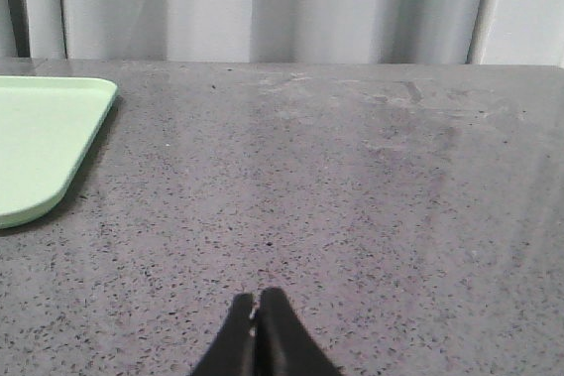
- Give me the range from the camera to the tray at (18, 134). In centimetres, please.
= 38
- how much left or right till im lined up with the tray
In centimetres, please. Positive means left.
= +19
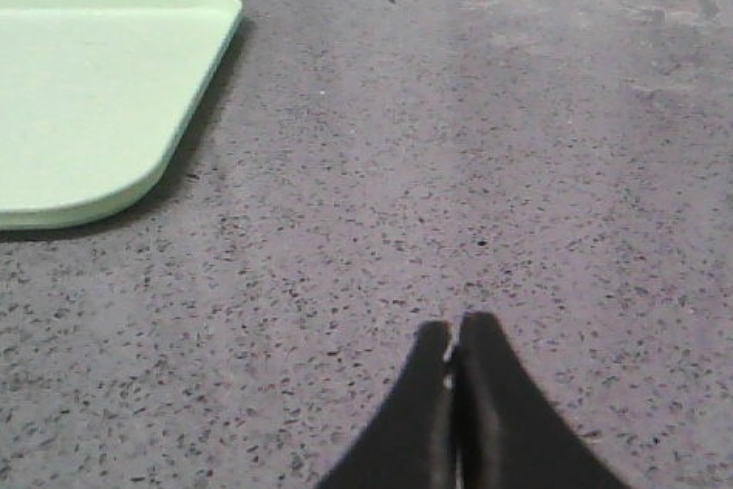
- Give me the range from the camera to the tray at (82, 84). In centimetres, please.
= 38
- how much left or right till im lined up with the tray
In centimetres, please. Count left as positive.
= +19
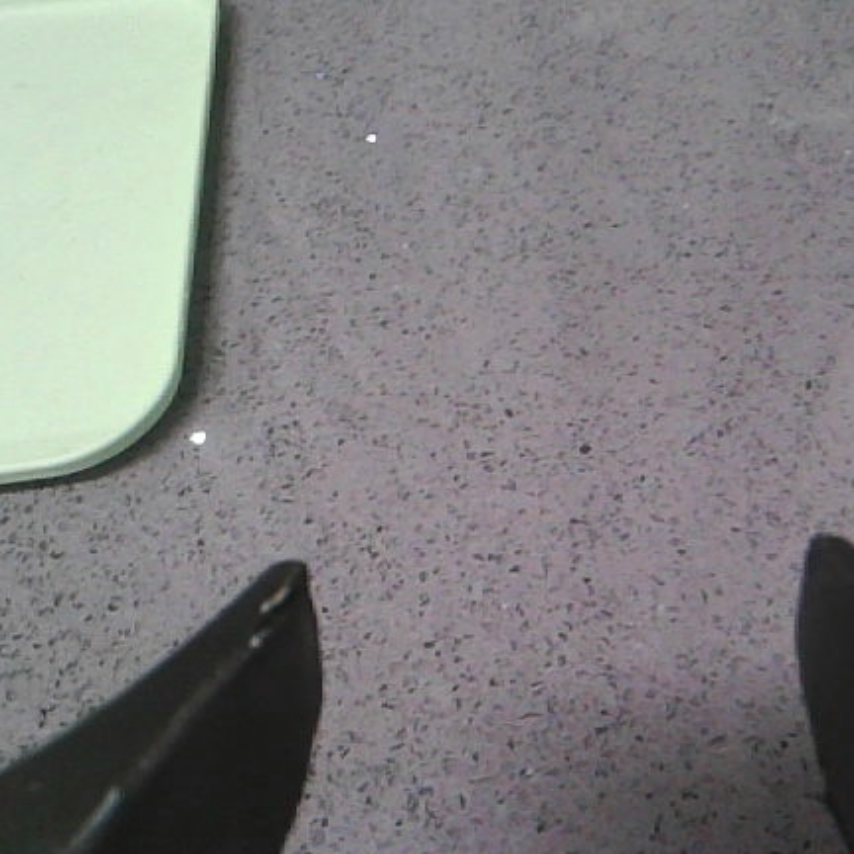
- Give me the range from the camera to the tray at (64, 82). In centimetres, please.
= 41
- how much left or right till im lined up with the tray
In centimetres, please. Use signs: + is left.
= +21
